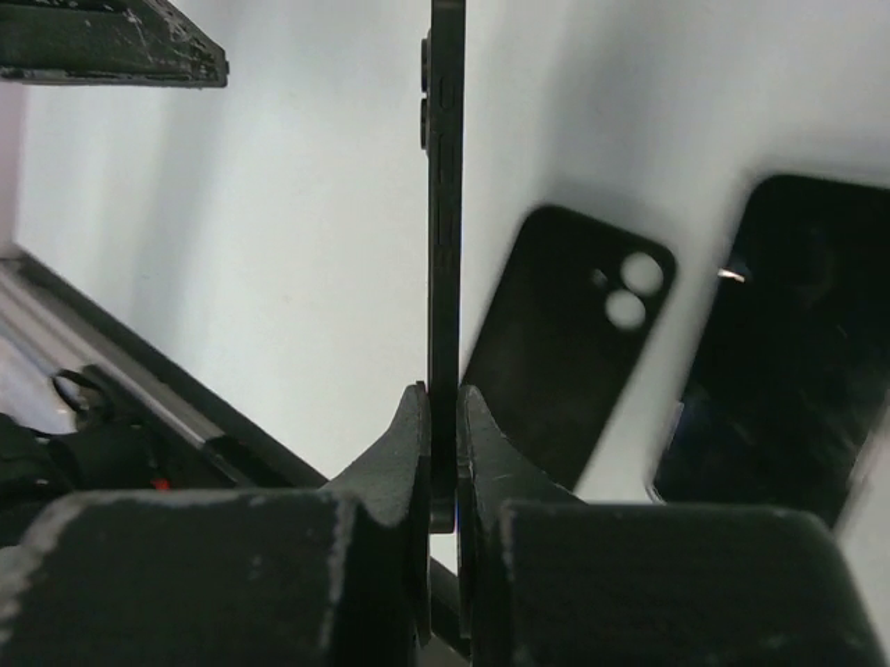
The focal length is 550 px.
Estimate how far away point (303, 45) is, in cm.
32.4
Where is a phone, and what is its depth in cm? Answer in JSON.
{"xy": [581, 291], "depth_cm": 25.1}
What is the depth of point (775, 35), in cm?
20.7
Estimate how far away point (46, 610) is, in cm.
3.1
